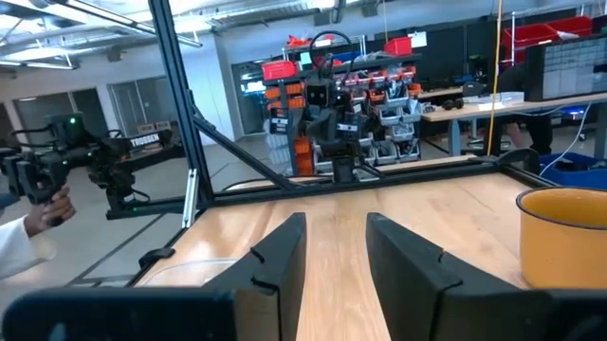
<question>Hey, is the container at 563,212 within 90cm of your fingertips right now? (yes/no)</question>
<answer>yes</answer>
